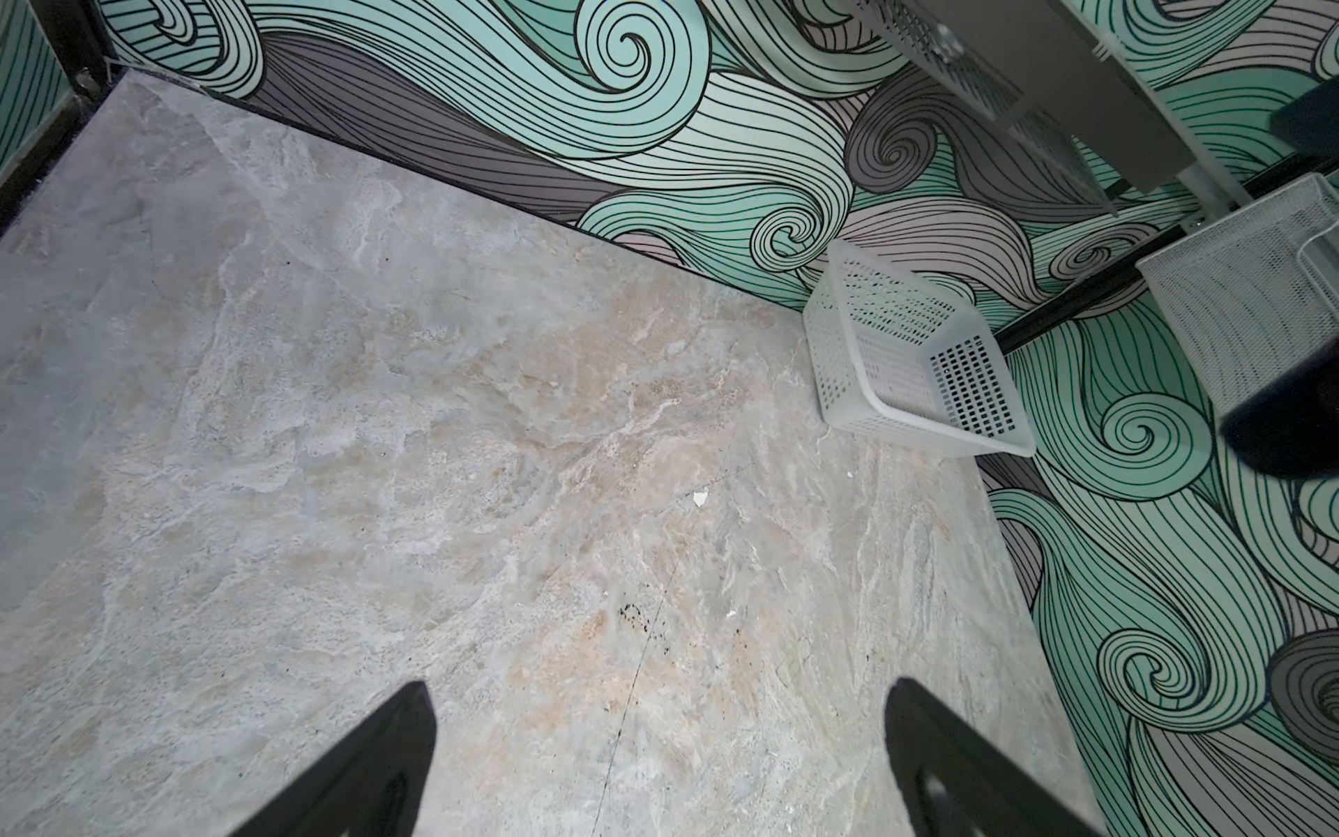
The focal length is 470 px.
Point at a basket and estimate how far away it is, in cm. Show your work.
Location: (909, 361)
Edge pixels: (803, 320), (1023, 408)
Size in the image = √((1023 − 803)² + (408 − 320)²) = 237 px
Physical size ≈ 36.9 cm
Distance = focal length × physical size / size in the image = 470 × 36.9 / 237 = 73.2 cm
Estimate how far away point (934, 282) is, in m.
0.737
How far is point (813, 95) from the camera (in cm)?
49.8
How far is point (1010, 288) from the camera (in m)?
0.758
